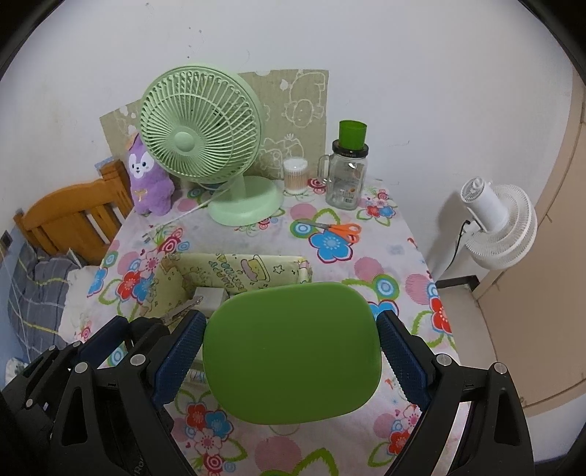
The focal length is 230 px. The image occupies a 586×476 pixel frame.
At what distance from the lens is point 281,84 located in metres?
0.391

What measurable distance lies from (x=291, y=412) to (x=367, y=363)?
4.7 cm

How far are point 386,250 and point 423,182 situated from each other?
36.1 centimetres

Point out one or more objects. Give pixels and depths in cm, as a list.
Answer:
- green lid (291, 351): 10.2 cm

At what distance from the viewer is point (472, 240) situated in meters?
0.532

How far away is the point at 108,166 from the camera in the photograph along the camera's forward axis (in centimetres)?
43.4

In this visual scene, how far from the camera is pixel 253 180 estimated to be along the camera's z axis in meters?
0.525

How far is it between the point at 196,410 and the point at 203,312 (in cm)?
14.3

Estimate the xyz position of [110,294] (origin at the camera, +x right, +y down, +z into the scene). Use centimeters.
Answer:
(-37.0, 8.9, 34.5)

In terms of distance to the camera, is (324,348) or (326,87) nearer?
(324,348)

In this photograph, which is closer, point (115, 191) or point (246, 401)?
point (246, 401)

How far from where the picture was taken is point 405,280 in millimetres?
354

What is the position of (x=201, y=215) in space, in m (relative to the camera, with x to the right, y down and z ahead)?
(-0.205, -0.080, 0.484)

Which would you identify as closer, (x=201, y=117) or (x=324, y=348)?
(x=324, y=348)

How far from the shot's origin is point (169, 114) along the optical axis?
23.9 cm

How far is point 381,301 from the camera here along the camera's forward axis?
330 millimetres

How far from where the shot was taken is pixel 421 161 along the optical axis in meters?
0.532

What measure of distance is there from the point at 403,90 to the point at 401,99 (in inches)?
0.96
